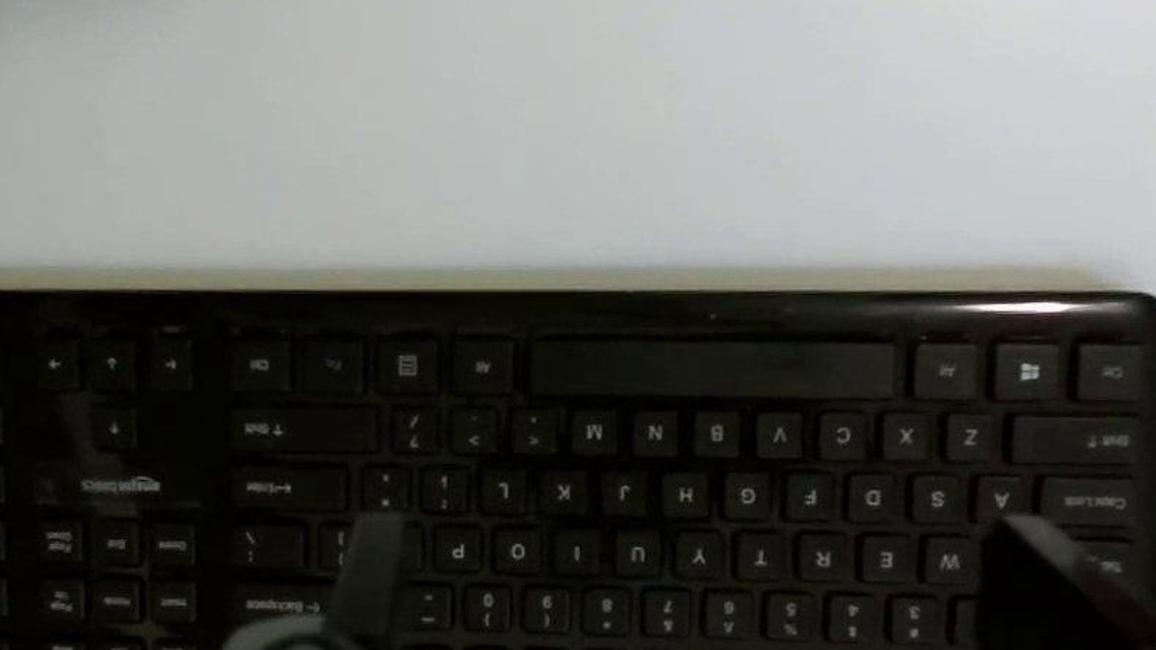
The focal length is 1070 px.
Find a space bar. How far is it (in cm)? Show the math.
Pixel: (578, 367)
Edges: (531, 366), (895, 371)
Size in pixels = √((895 - 531)² + (371 - 366)²) = 364 px
True size ≈ 11.1 cm
Depth = focal length × true size / size in pixels = 1070 × 11.1 / 364 = 32.6 cm
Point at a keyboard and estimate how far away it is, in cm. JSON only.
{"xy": [701, 471], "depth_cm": 33.4}
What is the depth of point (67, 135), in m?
0.355
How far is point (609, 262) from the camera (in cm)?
34.4
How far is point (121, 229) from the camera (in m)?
0.358
